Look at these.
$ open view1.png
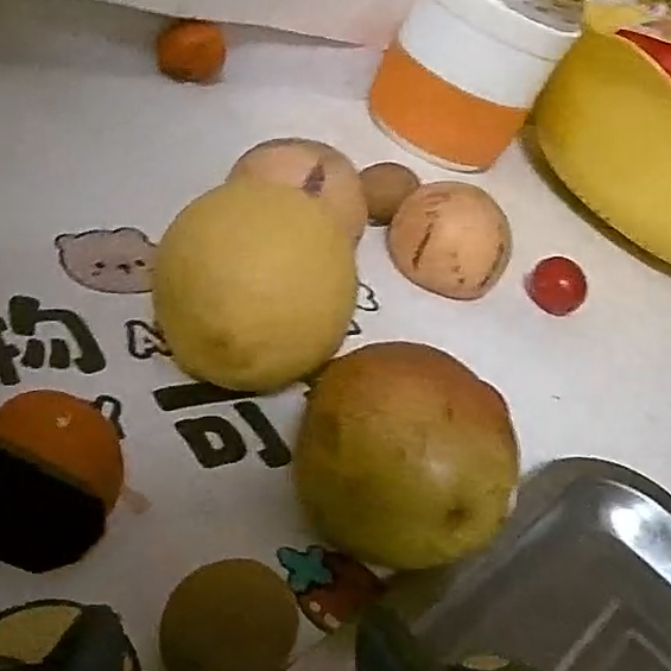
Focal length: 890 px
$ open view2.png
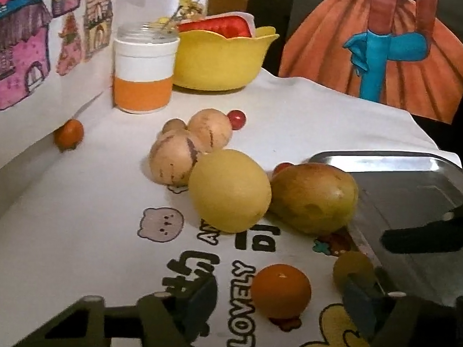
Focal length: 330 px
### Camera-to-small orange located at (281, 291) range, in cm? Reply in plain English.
Looks like 16.7 centimeters.

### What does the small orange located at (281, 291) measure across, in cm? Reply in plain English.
I'd say 3.3 centimeters.

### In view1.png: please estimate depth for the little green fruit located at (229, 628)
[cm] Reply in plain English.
17.1 centimeters, roughly.

